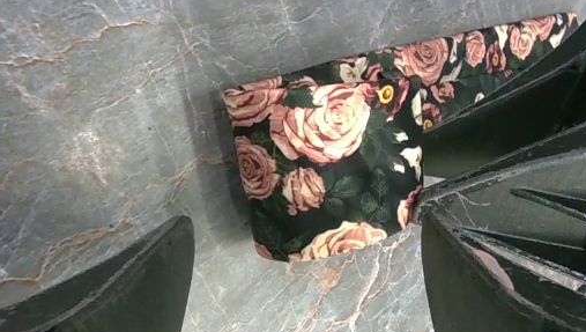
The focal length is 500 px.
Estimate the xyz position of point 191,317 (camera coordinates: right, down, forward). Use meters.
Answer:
(-0.036, 0.053, 0.176)

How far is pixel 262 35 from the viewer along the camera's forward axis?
191 millimetres

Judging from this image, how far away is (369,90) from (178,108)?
0.064 m

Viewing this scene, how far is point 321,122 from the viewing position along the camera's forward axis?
0.157 metres

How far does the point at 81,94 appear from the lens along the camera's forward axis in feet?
0.493

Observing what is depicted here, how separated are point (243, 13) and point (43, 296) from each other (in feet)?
0.416

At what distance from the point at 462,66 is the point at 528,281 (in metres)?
0.204

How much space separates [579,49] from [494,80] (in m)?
0.103

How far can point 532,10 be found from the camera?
33.0 centimetres

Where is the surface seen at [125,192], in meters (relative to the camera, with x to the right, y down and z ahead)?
(-0.053, 0.008, 0.160)

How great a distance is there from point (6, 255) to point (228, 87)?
0.088m

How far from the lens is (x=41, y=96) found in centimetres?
14.3

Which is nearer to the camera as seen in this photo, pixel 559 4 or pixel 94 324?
pixel 94 324

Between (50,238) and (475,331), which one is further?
(50,238)

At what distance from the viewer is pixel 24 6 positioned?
0.140 metres

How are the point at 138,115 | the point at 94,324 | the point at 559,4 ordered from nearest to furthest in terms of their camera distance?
the point at 94,324 < the point at 138,115 < the point at 559,4

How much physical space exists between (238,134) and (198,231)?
38mm

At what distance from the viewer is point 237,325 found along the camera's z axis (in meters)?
0.189

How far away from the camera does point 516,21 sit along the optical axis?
1.037ft

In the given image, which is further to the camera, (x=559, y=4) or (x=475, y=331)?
(x=559, y=4)

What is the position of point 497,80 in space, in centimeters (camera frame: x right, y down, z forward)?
(12.0, -5.0, 28.7)

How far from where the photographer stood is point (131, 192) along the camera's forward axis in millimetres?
161

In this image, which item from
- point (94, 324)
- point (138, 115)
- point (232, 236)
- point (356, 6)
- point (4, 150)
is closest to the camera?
point (94, 324)
